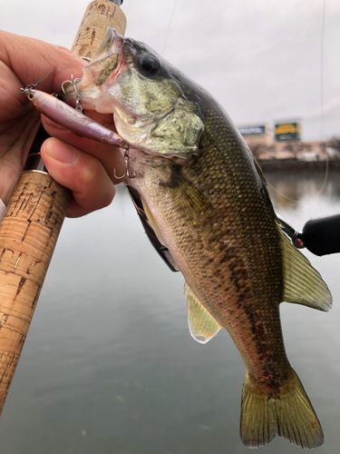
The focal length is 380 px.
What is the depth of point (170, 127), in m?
0.205
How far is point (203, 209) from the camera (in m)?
0.206
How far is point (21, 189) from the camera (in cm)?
20.6
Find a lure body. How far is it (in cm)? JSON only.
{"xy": [72, 119], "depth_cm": 17.7}
